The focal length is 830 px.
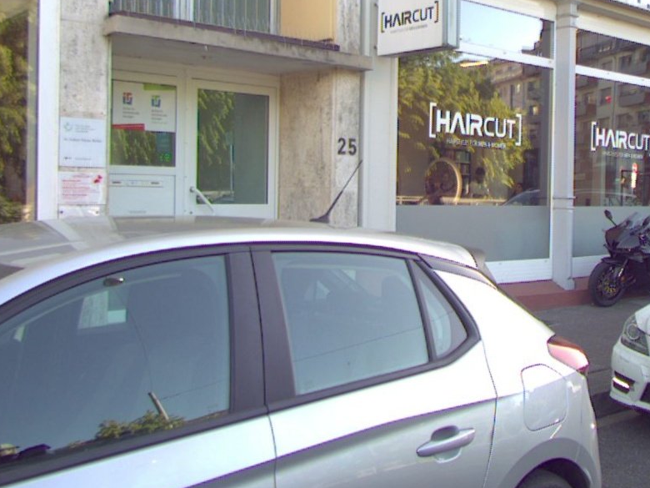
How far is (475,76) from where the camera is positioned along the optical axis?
15.8 metres

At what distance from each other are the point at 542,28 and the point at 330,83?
3519mm

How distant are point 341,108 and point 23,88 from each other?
2.72 metres

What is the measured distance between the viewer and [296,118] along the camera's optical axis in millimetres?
8141

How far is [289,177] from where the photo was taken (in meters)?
8.23

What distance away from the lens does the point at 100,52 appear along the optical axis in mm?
6254

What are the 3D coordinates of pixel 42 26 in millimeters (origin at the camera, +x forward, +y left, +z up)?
(6078, 2046, 1523)

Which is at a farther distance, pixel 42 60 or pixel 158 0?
pixel 158 0

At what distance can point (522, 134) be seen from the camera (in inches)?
379

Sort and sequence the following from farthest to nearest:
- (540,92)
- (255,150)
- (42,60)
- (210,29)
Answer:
(540,92)
(255,150)
(210,29)
(42,60)

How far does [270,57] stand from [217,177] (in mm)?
2341

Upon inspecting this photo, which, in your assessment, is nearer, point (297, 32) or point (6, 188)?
point (6, 188)

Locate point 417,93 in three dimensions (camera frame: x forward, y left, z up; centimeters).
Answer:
(1526, -172, 272)

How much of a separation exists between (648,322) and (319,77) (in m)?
3.81

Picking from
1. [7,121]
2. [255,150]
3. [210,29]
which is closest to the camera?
[210,29]

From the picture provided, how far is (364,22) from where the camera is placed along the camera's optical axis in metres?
7.85

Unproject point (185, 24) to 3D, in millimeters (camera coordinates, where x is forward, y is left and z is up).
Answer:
(6450, 1081, 1649)

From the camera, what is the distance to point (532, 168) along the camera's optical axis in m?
9.77

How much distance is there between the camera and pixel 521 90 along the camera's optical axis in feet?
32.9

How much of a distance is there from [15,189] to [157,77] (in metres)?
1.53

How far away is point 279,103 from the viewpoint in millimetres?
8329

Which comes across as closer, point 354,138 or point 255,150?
point 354,138

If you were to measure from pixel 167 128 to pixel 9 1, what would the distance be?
1.67m
